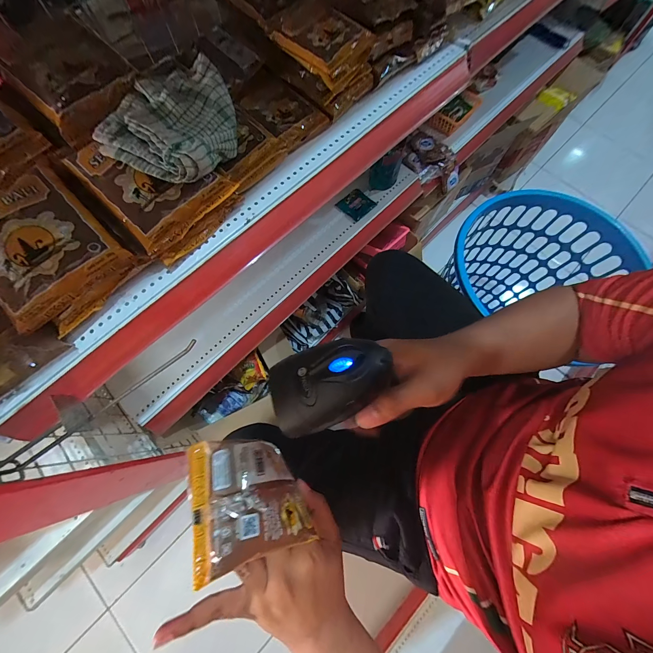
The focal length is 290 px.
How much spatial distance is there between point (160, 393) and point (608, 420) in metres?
0.680

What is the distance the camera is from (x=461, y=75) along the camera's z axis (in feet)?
1.730

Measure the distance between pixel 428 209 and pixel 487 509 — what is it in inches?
33.96

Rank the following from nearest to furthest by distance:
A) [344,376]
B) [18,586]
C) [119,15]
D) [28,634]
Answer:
[344,376]
[18,586]
[119,15]
[28,634]

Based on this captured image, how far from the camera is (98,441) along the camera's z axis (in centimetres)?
53.0

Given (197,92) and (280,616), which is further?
(197,92)

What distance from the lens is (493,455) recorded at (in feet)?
1.233

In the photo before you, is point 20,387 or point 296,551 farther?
point 20,387

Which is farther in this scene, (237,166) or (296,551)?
(237,166)

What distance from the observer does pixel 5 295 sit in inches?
11.70

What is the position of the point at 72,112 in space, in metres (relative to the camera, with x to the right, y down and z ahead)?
(-0.296, -0.249, 0.334)

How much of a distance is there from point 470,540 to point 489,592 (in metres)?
0.049

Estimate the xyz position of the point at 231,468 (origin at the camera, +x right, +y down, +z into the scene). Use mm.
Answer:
(-78, 116, 235)

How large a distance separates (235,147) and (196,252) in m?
0.145

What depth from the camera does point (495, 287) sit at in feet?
3.439

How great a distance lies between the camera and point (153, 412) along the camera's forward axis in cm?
58.7

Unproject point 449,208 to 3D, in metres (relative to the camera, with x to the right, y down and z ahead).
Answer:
(0.524, -0.504, 1.225)

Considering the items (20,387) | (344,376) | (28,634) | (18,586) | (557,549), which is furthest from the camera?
(28,634)

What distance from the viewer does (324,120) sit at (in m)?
0.427

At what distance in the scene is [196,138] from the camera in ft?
1.142

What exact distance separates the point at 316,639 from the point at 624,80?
9.604ft

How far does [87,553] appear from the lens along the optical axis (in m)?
0.619

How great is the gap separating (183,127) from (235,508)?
41.9cm
